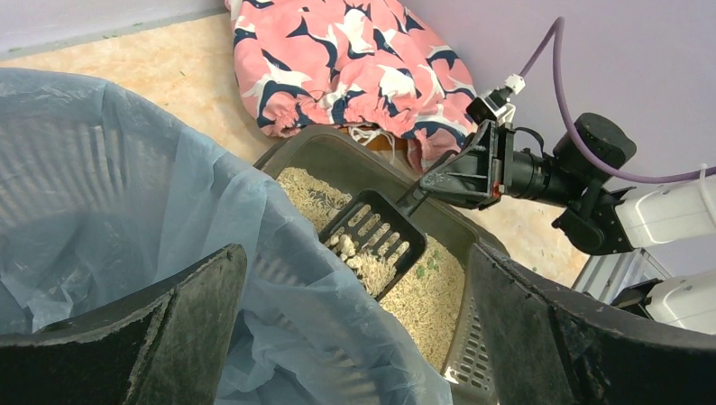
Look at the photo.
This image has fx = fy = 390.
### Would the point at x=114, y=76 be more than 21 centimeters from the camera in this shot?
yes

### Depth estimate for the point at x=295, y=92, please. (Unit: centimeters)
~49.5 centimeters

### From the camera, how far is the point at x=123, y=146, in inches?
~6.7 inches

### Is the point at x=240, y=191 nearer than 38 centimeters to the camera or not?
yes

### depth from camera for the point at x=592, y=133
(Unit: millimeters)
~420 millimeters

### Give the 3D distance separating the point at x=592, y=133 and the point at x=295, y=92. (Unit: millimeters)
~349 millimeters

